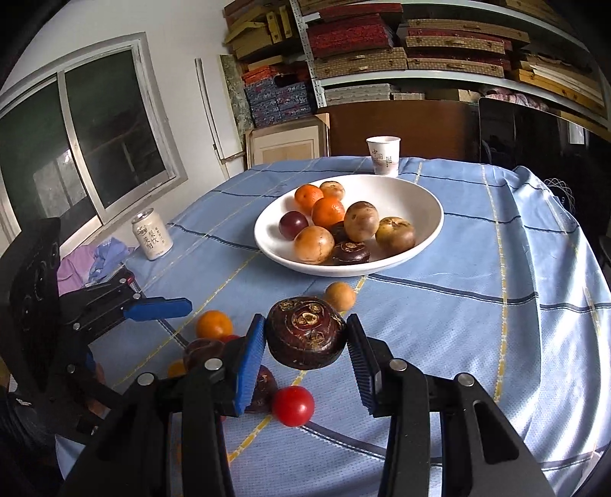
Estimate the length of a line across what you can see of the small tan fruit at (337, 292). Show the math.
Actual size ~ 3.0 cm
Opposite edges: (329, 285), (352, 307)
Size in pixels = sqrt((352 - 329)**2 + (307 - 285)**2) = 32 px
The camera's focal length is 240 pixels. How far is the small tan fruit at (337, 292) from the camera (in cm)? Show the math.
Distance = focal length * actual size / size in pixels = 240 * 3.0 / 32 = 22.5 cm
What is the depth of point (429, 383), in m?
0.068
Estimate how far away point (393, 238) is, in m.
0.230
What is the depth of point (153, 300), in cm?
16.0
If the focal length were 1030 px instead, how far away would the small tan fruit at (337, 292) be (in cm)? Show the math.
Distance = focal length * actual size / size in pixels = 1030 * 3.0 / 32 = 96.6 cm
